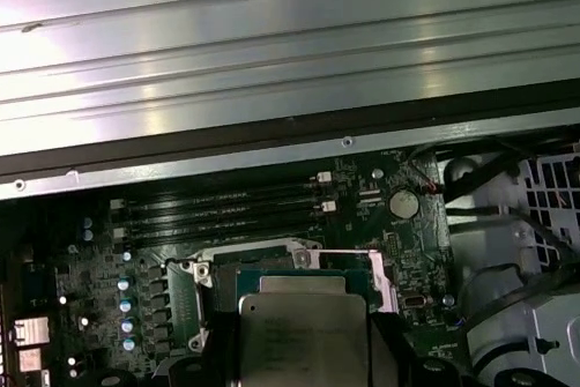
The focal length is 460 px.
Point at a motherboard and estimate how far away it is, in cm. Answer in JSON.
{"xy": [155, 261], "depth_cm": 33.0}
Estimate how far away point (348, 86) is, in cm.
36.9
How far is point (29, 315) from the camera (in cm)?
30.4
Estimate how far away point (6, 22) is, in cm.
38.5
